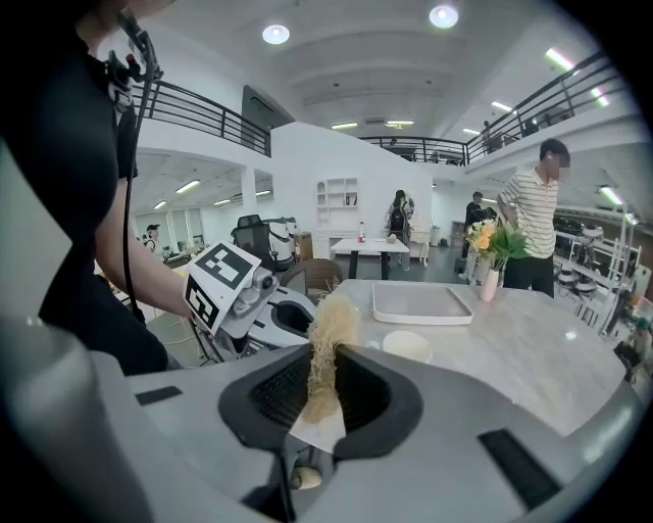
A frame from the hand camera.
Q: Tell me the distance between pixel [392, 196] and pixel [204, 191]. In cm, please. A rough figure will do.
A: About 520 centimetres apart.
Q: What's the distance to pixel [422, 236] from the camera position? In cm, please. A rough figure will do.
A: I'd estimate 298 centimetres.
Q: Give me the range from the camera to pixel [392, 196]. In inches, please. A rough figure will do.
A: Somewhere near 117 inches.
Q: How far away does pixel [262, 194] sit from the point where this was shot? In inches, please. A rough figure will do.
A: Close to 161 inches.
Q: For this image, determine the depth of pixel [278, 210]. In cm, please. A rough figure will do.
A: The depth is 374 centimetres.
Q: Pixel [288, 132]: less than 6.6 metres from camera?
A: Yes
